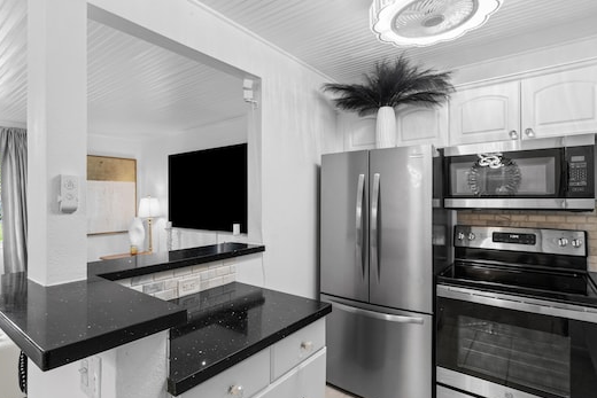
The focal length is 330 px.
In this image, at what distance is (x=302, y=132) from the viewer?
253cm

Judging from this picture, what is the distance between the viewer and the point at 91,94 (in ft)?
10.7

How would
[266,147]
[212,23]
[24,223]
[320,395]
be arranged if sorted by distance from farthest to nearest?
[24,223] > [266,147] > [212,23] > [320,395]

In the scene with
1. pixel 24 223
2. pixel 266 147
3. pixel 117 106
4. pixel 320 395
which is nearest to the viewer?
pixel 320 395

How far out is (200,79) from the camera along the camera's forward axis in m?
2.92

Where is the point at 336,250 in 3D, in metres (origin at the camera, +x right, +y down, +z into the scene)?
(0.29, 0.39, 2.48)

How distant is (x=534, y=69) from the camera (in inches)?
81.9

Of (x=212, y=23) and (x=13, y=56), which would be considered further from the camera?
(x=13, y=56)

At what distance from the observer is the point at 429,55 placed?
2478 millimetres

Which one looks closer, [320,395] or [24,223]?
[320,395]

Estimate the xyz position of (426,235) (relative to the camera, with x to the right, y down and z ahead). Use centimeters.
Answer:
(81, 23, 210)

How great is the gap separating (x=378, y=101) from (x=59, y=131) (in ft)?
6.84

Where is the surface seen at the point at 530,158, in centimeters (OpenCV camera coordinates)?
(142, -24, 203)

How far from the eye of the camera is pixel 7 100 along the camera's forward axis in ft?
11.6

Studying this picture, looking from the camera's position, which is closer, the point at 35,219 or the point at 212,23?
the point at 35,219

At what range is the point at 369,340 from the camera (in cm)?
230

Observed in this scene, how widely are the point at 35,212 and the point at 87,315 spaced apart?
52cm

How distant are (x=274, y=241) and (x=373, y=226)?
0.69 metres

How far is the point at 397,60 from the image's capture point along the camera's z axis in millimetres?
2483

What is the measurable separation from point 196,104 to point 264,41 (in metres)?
1.71

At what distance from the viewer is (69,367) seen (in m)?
1.00

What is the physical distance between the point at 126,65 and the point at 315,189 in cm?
178

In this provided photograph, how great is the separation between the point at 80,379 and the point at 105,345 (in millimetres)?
343
